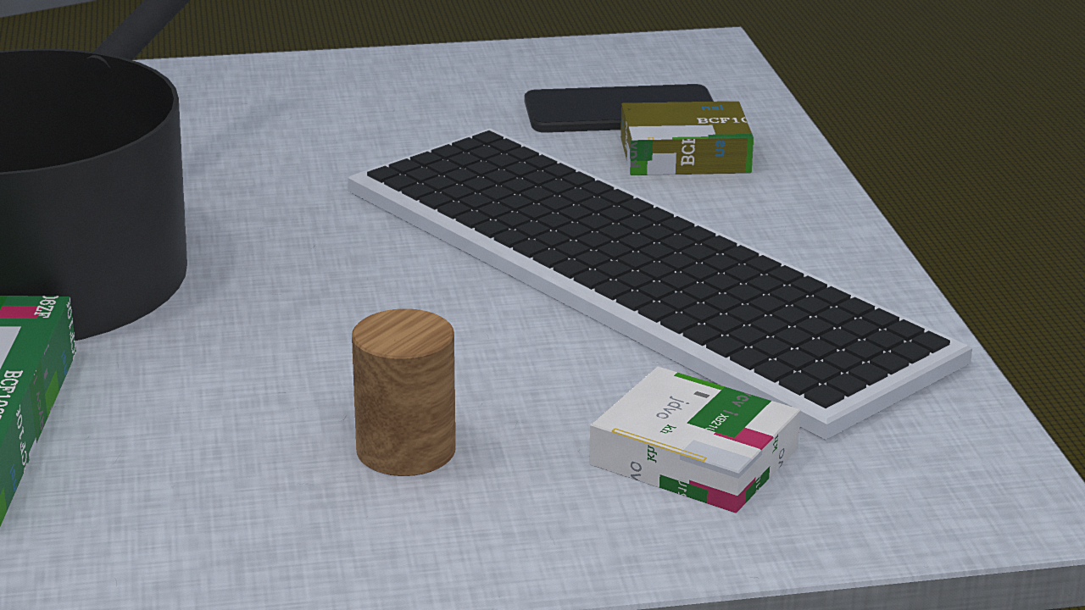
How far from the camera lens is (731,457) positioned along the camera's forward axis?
42.14 inches

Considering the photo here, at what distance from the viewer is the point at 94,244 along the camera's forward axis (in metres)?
1.21

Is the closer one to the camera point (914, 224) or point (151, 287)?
point (151, 287)

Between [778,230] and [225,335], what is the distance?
381 millimetres

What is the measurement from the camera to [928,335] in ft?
3.96

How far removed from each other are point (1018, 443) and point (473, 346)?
12.71 inches

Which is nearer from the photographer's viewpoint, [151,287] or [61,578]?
[61,578]

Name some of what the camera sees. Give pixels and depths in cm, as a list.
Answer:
- phone [599,105]: 153.9 cm
- box [686,138]: 143.6 cm

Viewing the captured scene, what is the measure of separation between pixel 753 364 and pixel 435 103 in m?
0.47

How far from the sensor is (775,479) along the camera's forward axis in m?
1.10

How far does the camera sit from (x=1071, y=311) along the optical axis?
2673 mm

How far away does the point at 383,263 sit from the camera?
1323 millimetres

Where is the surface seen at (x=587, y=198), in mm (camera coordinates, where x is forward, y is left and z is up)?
(1374, -30, 71)

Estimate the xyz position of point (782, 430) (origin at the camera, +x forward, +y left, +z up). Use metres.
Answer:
(1.098, -0.129, -0.068)

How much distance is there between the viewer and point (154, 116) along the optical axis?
1319mm

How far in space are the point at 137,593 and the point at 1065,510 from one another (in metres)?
0.48

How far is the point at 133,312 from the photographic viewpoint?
124.7 cm

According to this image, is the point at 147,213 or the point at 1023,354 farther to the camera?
the point at 1023,354
